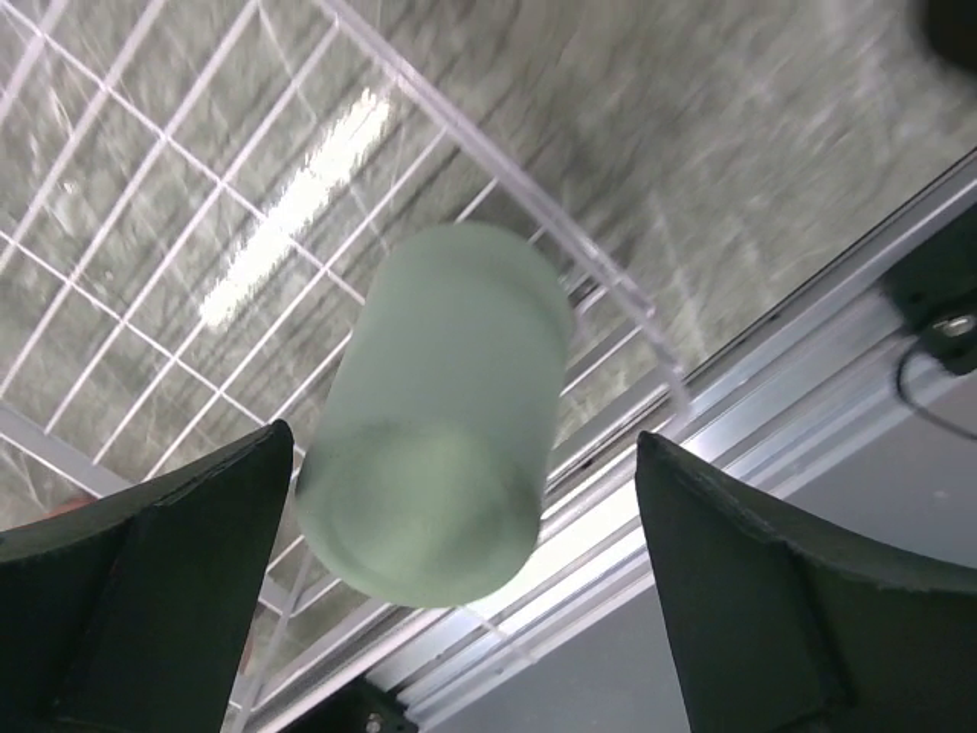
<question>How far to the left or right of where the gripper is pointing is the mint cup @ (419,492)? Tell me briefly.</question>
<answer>About 1.0 cm left, I think.</answer>
